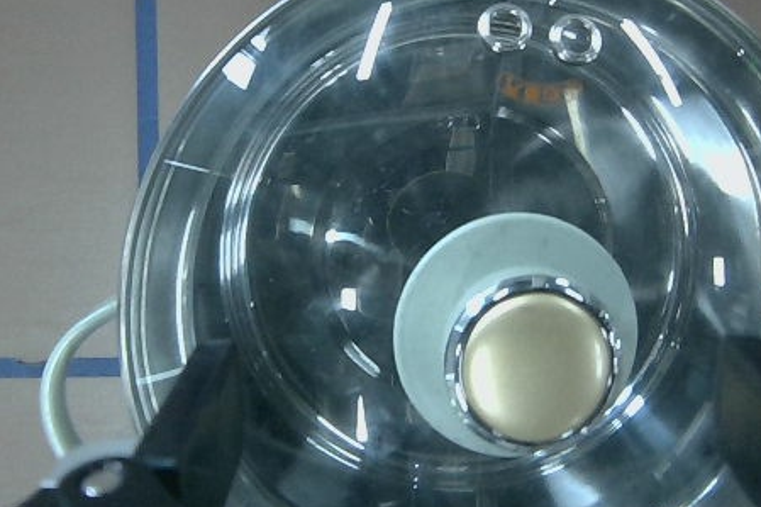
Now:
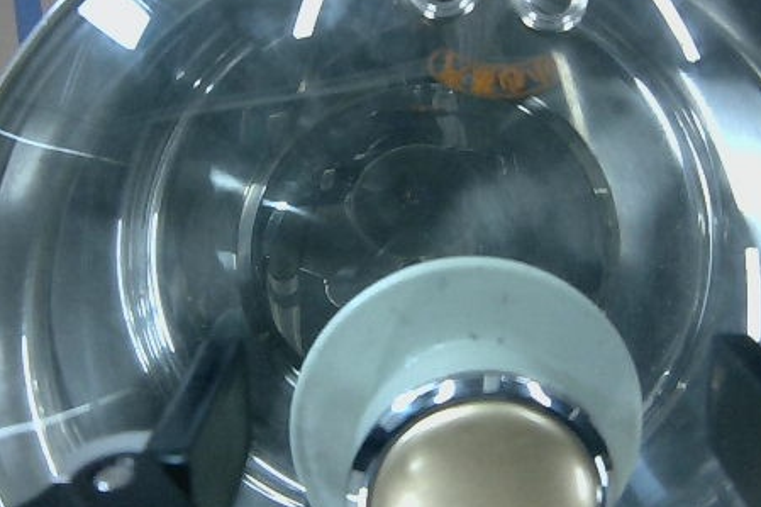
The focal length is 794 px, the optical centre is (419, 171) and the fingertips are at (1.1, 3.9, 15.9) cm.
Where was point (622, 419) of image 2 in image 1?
[626, 331]
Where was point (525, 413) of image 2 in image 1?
[561, 302]
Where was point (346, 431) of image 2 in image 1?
[435, 333]
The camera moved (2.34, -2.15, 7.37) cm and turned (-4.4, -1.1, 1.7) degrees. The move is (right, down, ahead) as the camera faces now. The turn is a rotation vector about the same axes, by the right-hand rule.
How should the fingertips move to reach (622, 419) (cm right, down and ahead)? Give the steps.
Match in image 1: (626, 331)
Lens distortion: small
Without the rotation = (626, 331) rotated by (4.4, 1.1, -1.7) degrees = (643, 263)
Disparity in y = 263 − 419 = -156 px
Pixels from centre = 263 − 171 = 92 px
Depth = (focal length × move down − pixels from centre × move ahead) / disparity = (794 × (-2.15) − 92 × 7.37) / (-156) = (-1707.1 − 678.04) / (-156) = -2385.14 / (-156) = 15.3 cm
Right of the camera = (x − centre x) × depth / focal length = (622 − 419) × 15.3 / 794 = 3.9 cm
Down from the camera = (y − centre y) × depth / focal length = (419 − 171) × 15.3 / 794 = 4.8 cm
From the fingertips = (right, down, depth) − fingertips = (3.9, 4.8, 15.3) − (1.1, 3.9, 15.9) = (2.8, 0.9, -0.6) cm
Would closing now pinch that exact spot? maybe
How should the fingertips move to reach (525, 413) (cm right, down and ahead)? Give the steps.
Match in image 1: (561, 302)
Lens distortion: small
Without the rotation = (561, 302) rotated by (4.4, 1.1, -1.7) degrees = (578, 236)
Disparity in y = 236 − 413 = -177 px
Pixels from centre = 236 − 171 = 65 px
Depth = (focal length × move down − pixels from centre × move ahead) / disparity = (794 × (-2.15) − 65 × 7.37) / (-177) = (-1707.1 − 479.05) / (-177) = -2186.15 / (-177) = 12.4 cm
Right of the camera = (x − centre x) × depth / focal length = (525 − 419) × 12.4 / 794 = 1.7 cm
Down from the camera = (y − centre y) × depth / focal length = (413 − 171) × 12.4 / 794 = 3.8 cm
From the fingertips = (right, down, depth) − fingertips = (1.7, 3.8, 12.4) − (1.1, 3.9, 15.9) = (0.6, -0.1, -3.5) cm
Would closing now pinch that exact spot? maybe
